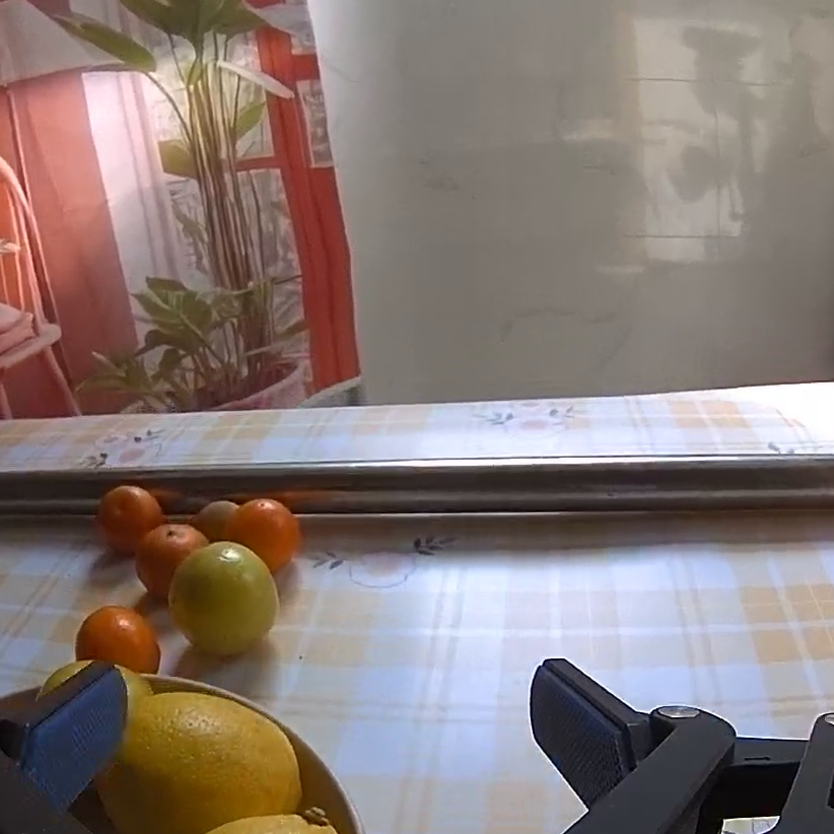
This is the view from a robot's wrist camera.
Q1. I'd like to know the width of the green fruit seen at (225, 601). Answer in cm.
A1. around 4.5 centimeters

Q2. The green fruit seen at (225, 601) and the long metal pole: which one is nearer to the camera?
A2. the green fruit

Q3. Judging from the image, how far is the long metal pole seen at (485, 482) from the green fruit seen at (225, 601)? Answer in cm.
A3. around 14.4 centimeters

